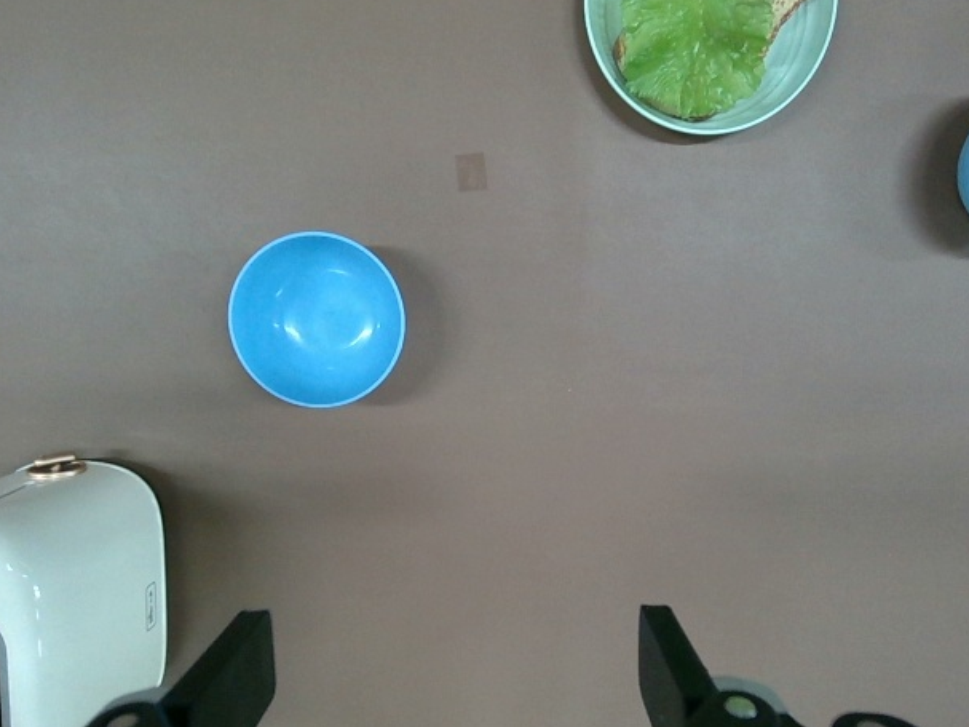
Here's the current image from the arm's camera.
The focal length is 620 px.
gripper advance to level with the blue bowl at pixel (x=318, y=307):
365 millimetres
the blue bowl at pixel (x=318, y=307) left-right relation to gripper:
left
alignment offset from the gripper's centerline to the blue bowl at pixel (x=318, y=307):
left: 141 millimetres; up: 96 millimetres
